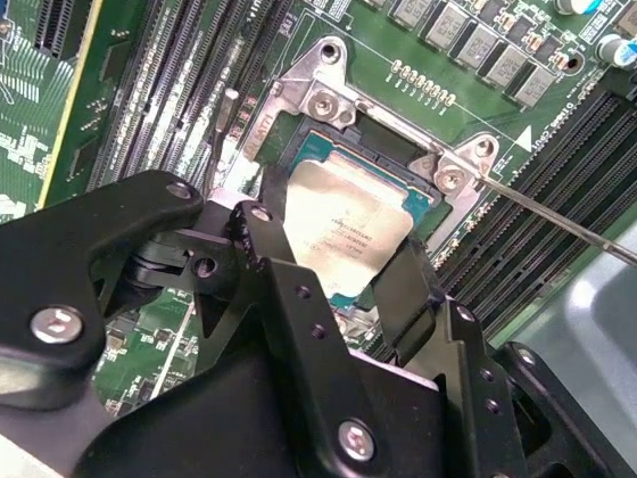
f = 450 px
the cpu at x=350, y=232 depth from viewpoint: 0.15 m
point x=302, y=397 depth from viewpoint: 0.06 m
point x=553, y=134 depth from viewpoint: 0.14 m
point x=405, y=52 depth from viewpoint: 0.13 m
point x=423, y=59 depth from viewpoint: 0.13 m
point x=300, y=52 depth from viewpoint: 0.13 m
